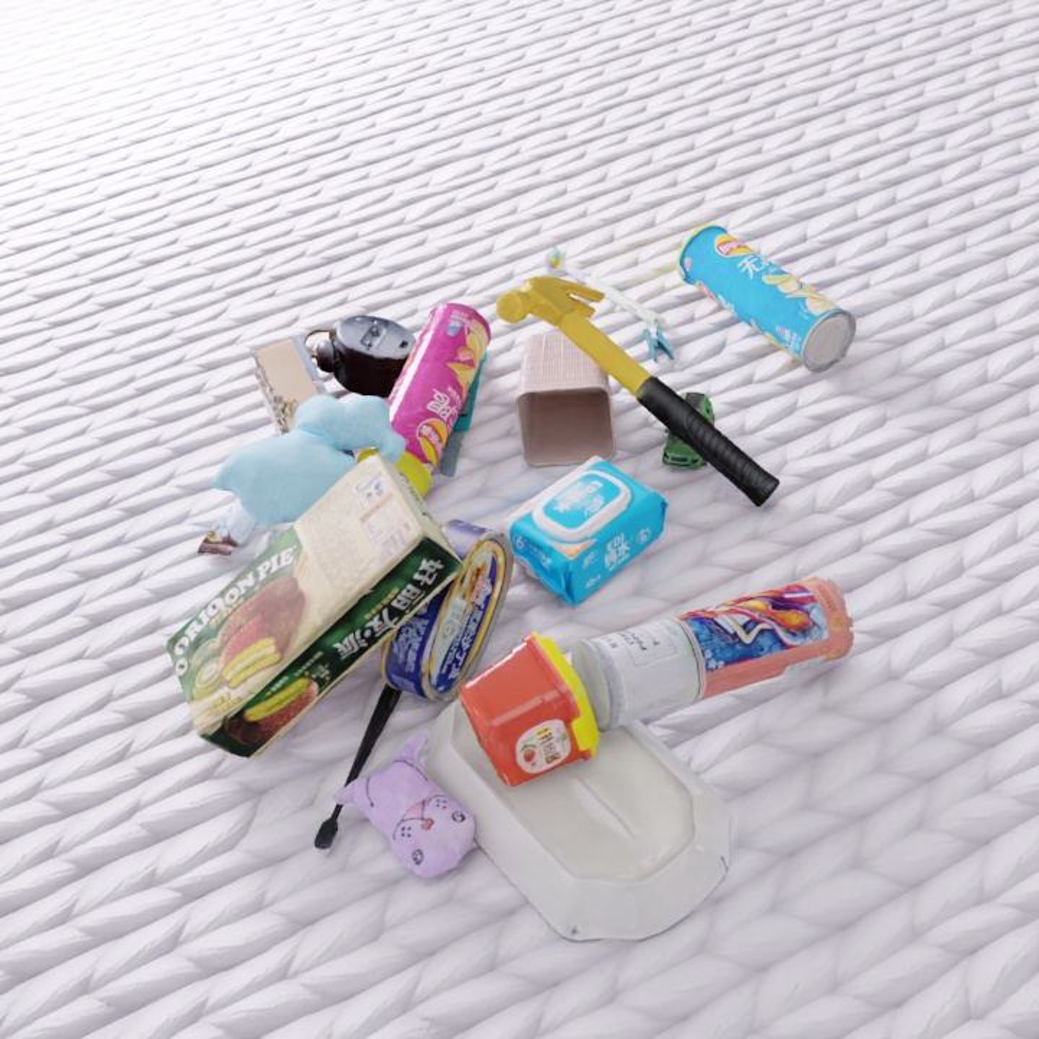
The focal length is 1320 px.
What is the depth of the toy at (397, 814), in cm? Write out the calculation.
Opposite edges: (383, 768), (456, 867)
True span ≈ 9.1 cm
Span in the image = √((456 − 383)² + (867 − 768)²) = 123 px
Distance from the camera = focal length × true span ÷ span in the image = 1320 × 9.1 ÷ 123 = 97.7 cm
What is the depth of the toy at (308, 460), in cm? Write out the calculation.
Opposite edges: (216, 528), (391, 425)
True span ≈ 17.9 cm
Span in the image = √((391 − 216)² + (528 − 425)²) = 203 px
Distance from the camera = focal length × true span ÷ span in the image = 1320 × 17.9 ÷ 203 = 116.4 cm
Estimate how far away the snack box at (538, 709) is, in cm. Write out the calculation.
Opposite edges: (527, 636), (585, 759)
True span ≈ 9.9 cm
Span in the image = √((585 − 527)² + (759 − 636)²) = 136 px
Distance from the camera = focal length × true span ÷ span in the image = 1320 × 9.9 ÷ 136 = 96.1 cm
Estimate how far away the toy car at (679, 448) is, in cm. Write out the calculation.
Opposite edges: (698, 391), (681, 469)
True span ≈ 7.6 cm
Span in the image = √((698 − 681)² + (469 − 391)²) = 80 px
Distance from the camera = focal length × true span ÷ span in the image = 1320 × 7.6 ÷ 80 = 125.4 cm
